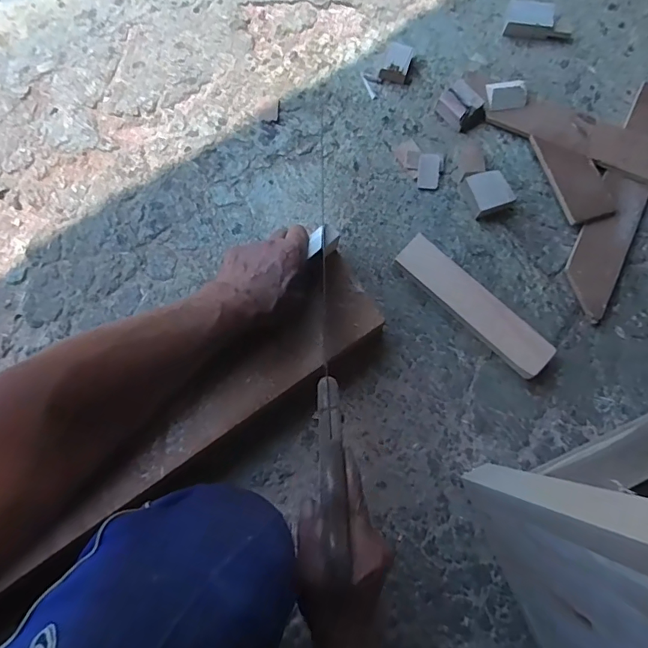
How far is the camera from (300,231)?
0.529 metres

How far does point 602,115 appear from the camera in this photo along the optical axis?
26.06 inches

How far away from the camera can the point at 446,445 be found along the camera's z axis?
23.69 inches

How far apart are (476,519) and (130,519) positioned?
40.8 cm

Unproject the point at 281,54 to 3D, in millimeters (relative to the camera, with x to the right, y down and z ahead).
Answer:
(-65, -407, 691)

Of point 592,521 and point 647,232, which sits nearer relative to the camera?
point 592,521

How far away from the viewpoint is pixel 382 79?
26.70 inches

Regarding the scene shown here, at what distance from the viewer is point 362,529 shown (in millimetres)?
399

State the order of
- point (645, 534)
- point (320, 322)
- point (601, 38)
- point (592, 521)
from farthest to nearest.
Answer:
point (601, 38) > point (320, 322) > point (592, 521) > point (645, 534)

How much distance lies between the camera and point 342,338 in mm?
552

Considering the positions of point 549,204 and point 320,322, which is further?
point 549,204

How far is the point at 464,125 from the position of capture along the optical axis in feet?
2.175

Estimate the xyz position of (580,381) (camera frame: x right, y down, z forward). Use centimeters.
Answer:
(32.8, 7.2, 61.2)

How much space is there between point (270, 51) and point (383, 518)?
2.202 ft

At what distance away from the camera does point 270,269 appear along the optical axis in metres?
0.487

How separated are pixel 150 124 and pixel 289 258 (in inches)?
14.18

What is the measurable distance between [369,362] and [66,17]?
27.33 inches

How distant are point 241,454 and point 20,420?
1.174 ft

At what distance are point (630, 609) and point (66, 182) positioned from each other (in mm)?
767

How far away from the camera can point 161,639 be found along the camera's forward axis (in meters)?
0.287

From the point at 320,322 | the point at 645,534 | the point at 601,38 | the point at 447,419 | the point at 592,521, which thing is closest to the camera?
the point at 645,534

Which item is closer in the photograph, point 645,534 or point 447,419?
point 645,534

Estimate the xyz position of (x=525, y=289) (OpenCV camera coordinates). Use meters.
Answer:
(0.267, -0.047, 0.626)
